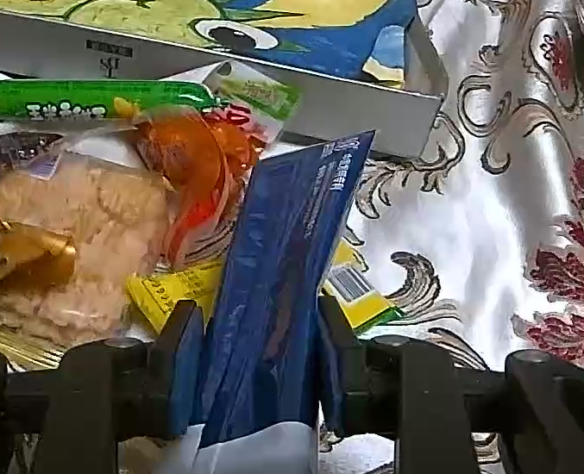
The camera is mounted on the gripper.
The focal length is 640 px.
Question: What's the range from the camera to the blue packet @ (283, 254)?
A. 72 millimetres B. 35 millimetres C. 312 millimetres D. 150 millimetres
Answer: D. 150 millimetres

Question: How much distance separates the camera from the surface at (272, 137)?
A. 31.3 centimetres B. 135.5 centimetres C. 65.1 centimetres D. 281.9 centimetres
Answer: A. 31.3 centimetres

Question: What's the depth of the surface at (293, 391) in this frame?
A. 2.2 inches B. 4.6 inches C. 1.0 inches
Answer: B. 4.6 inches

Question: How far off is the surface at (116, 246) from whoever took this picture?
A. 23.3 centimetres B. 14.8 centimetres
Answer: A. 23.3 centimetres

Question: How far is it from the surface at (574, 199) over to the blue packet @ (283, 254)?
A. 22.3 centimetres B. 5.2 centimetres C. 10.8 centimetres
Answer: A. 22.3 centimetres

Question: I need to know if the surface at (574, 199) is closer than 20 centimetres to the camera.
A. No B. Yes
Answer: A. No

